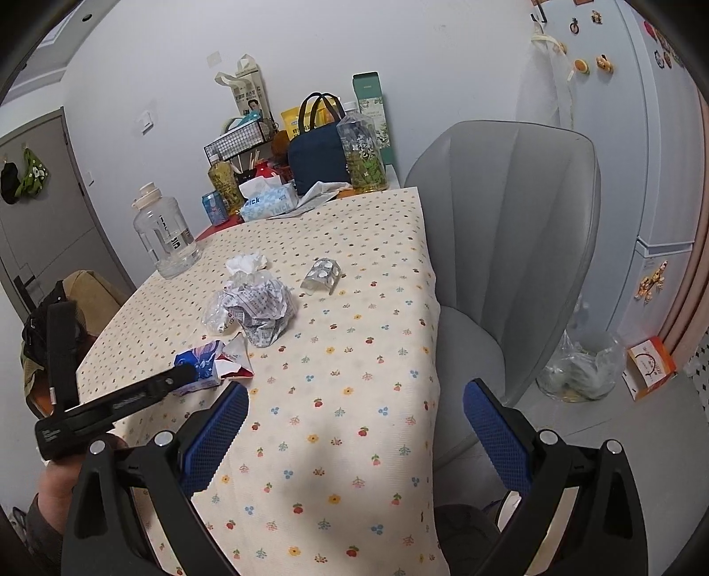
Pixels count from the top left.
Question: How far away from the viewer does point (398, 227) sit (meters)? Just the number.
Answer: 0.423

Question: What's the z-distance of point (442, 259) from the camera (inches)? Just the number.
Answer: 24.9

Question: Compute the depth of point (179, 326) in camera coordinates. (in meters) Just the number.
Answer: 0.351

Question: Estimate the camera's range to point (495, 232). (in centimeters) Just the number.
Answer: 49.6

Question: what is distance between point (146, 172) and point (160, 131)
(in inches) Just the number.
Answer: 9.9

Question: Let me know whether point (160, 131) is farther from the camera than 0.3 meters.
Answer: yep

